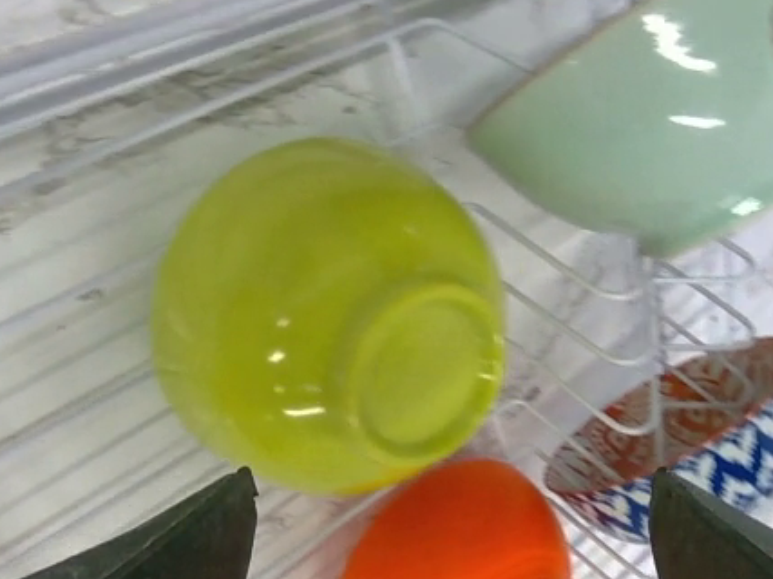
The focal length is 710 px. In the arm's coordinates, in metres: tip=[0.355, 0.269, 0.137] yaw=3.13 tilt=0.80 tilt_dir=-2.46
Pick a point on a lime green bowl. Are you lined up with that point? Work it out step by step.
Lime green bowl: pixel (330, 315)
Going straight down, the gripper lands at: (349, 425)
Offset right in the picture ≈ 0.001 m
Offset up in the picture ≈ 0.027 m
Picture right, in the arm's axes = (cos(yaw), sin(yaw)) = (cos(3.13), sin(3.13)) = (-1.000, 0.012)
Picture up, in the arm's axes = (-sin(yaw), cos(yaw)) = (-0.012, -1.000)
Move = offset right · picture right + offset up · picture up = 0.001 · (-1.000, 0.012) + 0.027 · (-0.012, -1.000) = (-0.001, -0.027) m
Goal = tip + move = (0.355, 0.269) + (-0.001, -0.027) = (0.354, 0.242) m
Distance to move = √((-0.001)² + (-0.027)²) = 0.027 m
Lined up (within 0.02 m)? 0.027 ≥ 0.02, so no
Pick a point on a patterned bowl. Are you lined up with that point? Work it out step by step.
Patterned bowl: pixel (721, 438)
Going straight down, the gripper lands at: (349, 425)
Offset right in the picture ≈ 0.124 m
Offset up in the picture ≈ -0.031 m
Picture right, in the arm's axes = (cos(yaw), sin(yaw)) = (cos(3.13), sin(3.13)) = (-1.000, 0.012)
Picture up, in the arm's axes = (-sin(yaw), cos(yaw)) = (-0.012, -1.000)
Move = offset right · picture right + offset up · picture up = 0.124 · (-1.000, 0.012) + (-0.031) · (-0.012, -1.000) = (-0.124, 0.032) m
Goal = tip + move = (0.355, 0.269) + (-0.124, 0.032) = (0.231, 0.301) m
Distance to move = √((-0.124)² + 0.032²) = 0.128 m
Lined up (within 0.02 m)? 0.128 ≥ 0.02, so no
